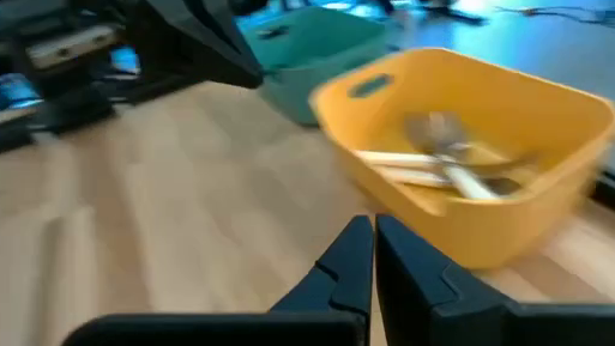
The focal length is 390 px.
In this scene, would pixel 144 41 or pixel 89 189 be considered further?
pixel 89 189

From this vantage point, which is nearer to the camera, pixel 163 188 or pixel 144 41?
pixel 144 41

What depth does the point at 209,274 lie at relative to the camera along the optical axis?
12.01 inches

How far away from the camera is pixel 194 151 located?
45.8cm

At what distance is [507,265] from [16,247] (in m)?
0.427

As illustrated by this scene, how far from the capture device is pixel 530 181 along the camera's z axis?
0.297 metres

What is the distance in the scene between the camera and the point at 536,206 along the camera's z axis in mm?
212

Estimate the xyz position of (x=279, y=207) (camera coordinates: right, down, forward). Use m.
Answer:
(-0.024, 0.031, 0.349)

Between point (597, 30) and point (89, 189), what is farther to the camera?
point (597, 30)

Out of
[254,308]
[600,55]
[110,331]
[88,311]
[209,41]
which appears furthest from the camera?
[600,55]

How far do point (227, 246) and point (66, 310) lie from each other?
12.6cm

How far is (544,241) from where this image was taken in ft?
0.847

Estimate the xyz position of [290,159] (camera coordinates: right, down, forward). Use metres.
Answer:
(-0.016, -0.014, 0.403)

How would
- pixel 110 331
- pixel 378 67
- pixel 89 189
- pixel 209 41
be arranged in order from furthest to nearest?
pixel 89 189, pixel 378 67, pixel 209 41, pixel 110 331

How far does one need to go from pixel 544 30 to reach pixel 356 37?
2610mm

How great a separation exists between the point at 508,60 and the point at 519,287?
240.6 centimetres

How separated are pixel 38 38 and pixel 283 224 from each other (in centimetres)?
20.6

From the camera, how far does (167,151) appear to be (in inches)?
18.55

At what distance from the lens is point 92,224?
0.386 metres

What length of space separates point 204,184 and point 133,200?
0.074m

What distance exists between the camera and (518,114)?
0.988 feet

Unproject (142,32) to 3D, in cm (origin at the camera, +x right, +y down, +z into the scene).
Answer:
(-9.8, -8.4, 23.5)

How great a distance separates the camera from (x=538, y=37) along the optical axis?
2.405 metres
